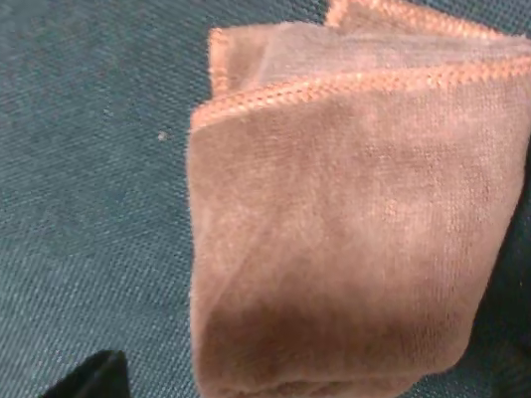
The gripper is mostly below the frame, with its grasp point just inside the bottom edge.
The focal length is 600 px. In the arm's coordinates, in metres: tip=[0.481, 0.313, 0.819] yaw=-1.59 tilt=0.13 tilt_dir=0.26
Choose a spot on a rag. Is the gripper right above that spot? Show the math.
Rag: at (356, 219)
Where the gripper would land: (309, 323)
Gap right in the image ≈ 0.013 m
Gap up in the image ≈ 0.025 m
Image right, in the arm's axes = (cos(yaw), sin(yaw)) = (cos(-1.59), sin(-1.59)) = (-0.019, -1.000)
Image up, in the arm's axes = (-sin(yaw), cos(yaw)) = (1.000, -0.019)
Move = gap right × image right + gap up × image up = 0.013 × (-0.019, -1.000) + 0.025 × (1.000, -0.019) = (0.025, -0.013) m
New position = tip + move = (0.481, 0.313) + (0.025, -0.013) = (0.506, 0.300) m
Length of the move = √(0.025² + (-0.013)²) = 0.028 m
Lined up (within 0.02 m)? 0.028 ≥ 0.02, so no
